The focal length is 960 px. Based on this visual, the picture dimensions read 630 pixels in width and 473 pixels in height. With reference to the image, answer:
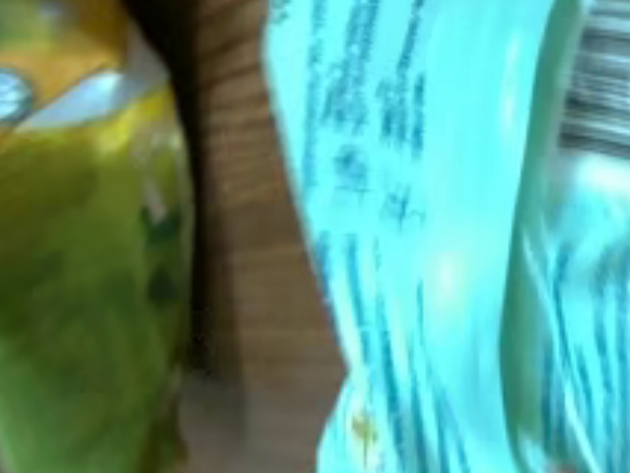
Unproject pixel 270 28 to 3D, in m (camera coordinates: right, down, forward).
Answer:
(-0.004, -0.023, 0.110)

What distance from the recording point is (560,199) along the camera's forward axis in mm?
93

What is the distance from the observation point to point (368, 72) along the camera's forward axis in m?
0.100

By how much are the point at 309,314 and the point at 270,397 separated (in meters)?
0.038

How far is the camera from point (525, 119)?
0.088m

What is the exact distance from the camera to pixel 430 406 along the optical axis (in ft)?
0.383

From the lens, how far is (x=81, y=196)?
0.193m

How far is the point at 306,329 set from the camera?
8.33 inches

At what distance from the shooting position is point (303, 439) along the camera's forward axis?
0.234 meters

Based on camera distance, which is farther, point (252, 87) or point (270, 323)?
point (270, 323)

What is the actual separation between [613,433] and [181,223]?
0.414 feet

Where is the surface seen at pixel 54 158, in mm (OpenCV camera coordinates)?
(-44, -14, 185)

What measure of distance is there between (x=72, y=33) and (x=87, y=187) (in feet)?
0.103

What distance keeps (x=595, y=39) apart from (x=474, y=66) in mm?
12

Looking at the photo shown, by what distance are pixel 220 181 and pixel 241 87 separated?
0.028m

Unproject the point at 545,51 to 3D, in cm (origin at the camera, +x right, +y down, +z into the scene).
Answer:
(2.1, -1.7, 8.5)

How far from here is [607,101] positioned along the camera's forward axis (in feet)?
0.286

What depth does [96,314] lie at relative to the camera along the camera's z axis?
0.680 feet

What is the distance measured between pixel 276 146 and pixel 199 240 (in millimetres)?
49
